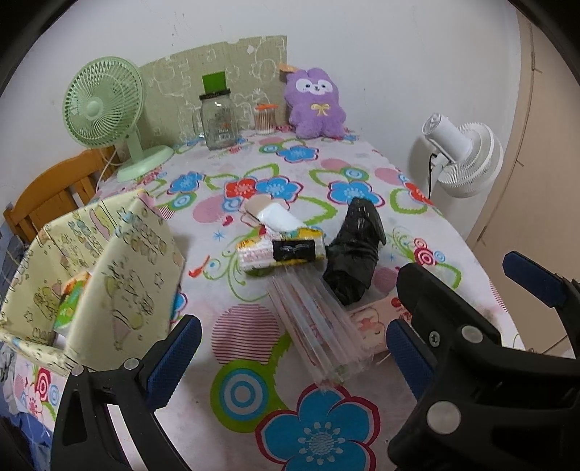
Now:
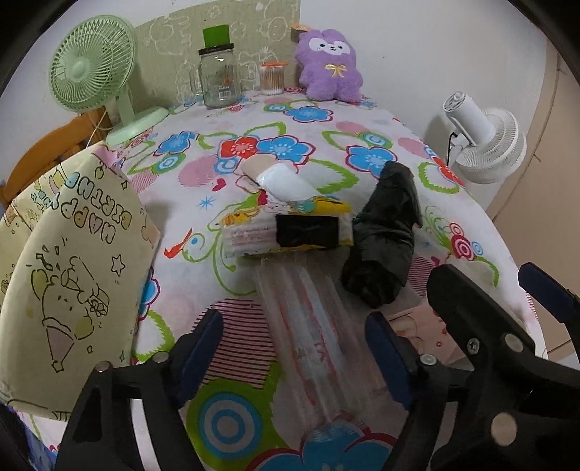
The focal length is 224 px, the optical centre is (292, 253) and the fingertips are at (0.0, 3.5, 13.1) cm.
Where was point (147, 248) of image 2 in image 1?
[176, 269]
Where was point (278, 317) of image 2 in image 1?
[282, 311]
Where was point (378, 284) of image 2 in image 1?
[346, 287]
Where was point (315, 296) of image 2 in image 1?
[305, 294]
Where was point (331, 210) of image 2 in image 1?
[309, 235]
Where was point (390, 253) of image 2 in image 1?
[355, 265]
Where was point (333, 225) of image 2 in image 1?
[311, 246]
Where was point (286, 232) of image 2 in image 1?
[279, 251]
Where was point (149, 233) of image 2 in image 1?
[177, 258]
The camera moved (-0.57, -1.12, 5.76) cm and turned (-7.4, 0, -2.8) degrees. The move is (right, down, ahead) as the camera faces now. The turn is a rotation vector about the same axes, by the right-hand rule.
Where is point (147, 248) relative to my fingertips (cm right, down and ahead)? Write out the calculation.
Same point in image 1: (176, 269)
Lens distortion: too large to triangulate
Estimated depth ≈ 14.2 cm
Right of the camera ≈ -10.8 cm
Down from the camera ≈ -0.4 cm
Offset = (right, down, depth) - fingertips = (-10.8, -0.4, 14.2) - (0.0, 3.5, 13.1) = (-10.8, -3.9, 1.1) cm
If I closed now, would that point be between the fingertips? no
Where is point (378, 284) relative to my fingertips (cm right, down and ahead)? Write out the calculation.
Same point in image 1: (346, 287)
Lens distortion: too large to triangulate
Estimated depth ≈ 11.7 cm
Right of the camera ≈ 4.8 cm
Down from the camera ≈ 1.8 cm
Offset = (right, down, depth) - fingertips = (4.8, 1.8, 11.7) - (0.0, 3.5, 13.1) = (4.8, -1.7, -1.4) cm
If I closed now, would that point be between the fingertips? no
